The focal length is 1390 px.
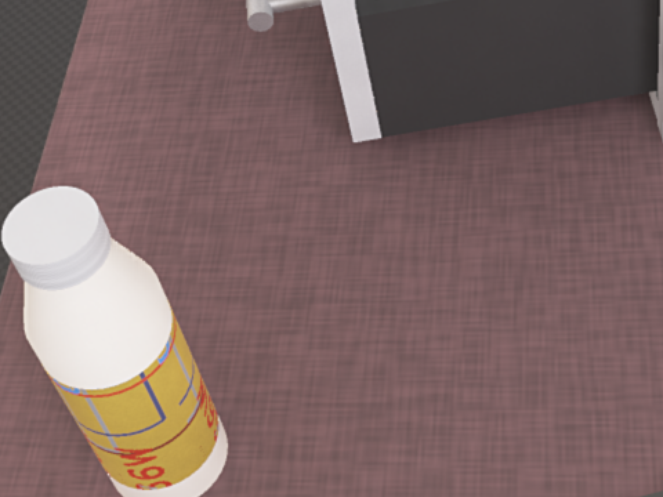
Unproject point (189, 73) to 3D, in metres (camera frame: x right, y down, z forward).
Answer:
(-0.067, -0.082, 0.652)

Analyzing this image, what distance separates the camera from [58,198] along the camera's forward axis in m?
0.424

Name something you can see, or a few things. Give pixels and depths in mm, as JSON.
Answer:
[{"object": "bottle", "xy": [113, 351], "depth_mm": 435}]

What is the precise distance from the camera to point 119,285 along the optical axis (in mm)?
430

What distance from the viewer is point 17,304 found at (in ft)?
1.913

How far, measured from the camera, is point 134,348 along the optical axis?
439mm

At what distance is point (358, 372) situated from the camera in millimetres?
534

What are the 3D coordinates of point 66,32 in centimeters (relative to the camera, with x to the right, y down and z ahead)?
(-36.9, -30.2, 193.9)

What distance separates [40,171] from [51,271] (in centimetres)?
22.7

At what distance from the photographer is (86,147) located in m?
0.634

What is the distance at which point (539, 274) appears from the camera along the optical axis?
0.548 m

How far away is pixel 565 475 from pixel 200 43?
28.7 cm

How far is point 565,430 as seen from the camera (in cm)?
50.4

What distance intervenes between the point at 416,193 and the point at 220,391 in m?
0.120

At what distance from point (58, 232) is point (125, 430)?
0.085m
